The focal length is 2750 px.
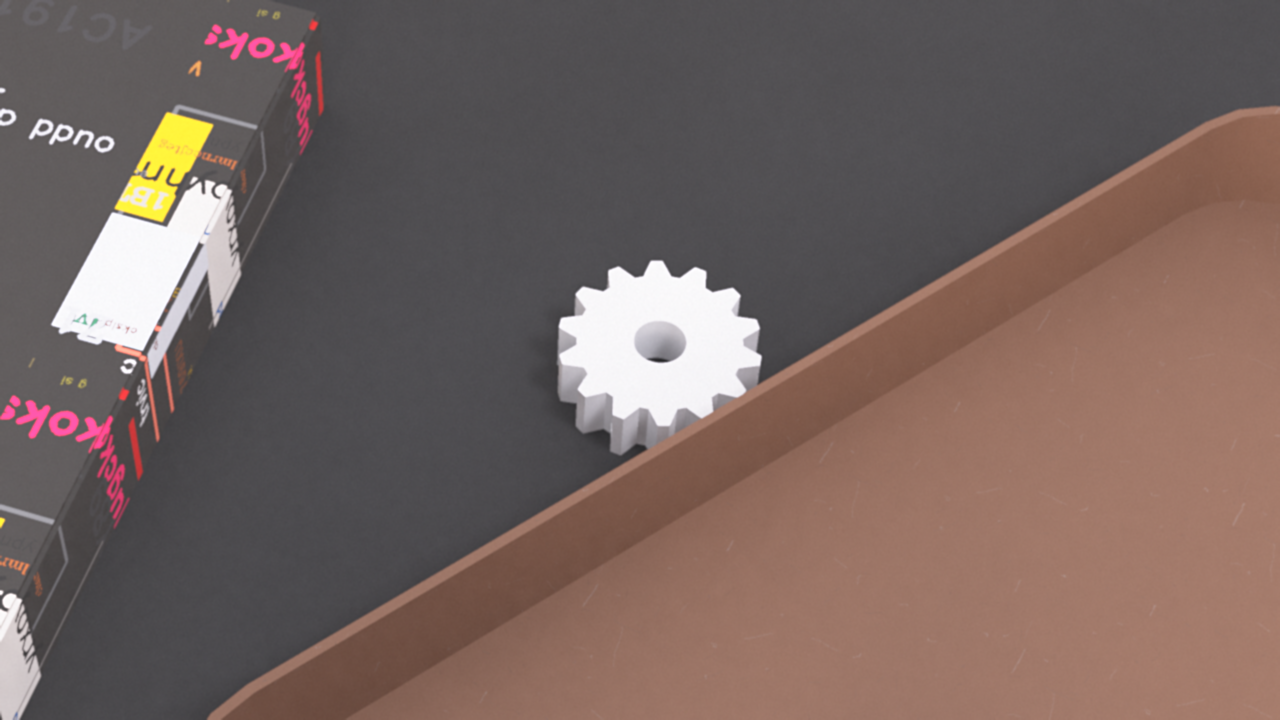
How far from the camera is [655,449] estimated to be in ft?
1.684

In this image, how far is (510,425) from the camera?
0.553m

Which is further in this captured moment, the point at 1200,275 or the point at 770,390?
the point at 1200,275

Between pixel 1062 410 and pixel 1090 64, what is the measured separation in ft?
0.326

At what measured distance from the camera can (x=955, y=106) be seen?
2.000ft

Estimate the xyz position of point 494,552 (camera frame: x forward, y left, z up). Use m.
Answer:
(0.499, 0.026, -0.035)

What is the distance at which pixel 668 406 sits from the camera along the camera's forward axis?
1.778ft

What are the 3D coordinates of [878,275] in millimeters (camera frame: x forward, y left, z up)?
(580, -50, 18)

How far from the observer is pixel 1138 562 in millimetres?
538

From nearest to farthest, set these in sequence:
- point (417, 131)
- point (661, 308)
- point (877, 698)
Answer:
point (877, 698)
point (661, 308)
point (417, 131)

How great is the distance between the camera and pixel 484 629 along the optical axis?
518mm

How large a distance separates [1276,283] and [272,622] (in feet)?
0.730

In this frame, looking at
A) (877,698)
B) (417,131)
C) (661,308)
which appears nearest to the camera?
(877,698)

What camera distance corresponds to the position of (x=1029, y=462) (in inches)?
21.66

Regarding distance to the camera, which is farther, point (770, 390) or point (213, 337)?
point (213, 337)

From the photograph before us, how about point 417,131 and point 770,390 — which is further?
point 417,131

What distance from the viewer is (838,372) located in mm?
537

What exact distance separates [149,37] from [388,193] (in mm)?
60

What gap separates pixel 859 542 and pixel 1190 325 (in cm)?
9.1

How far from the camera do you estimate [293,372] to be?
0.558 meters

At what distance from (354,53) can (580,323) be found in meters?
0.098

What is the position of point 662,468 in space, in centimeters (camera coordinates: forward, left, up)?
(51.8, -0.4, -2.0)

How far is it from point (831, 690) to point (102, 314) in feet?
0.515
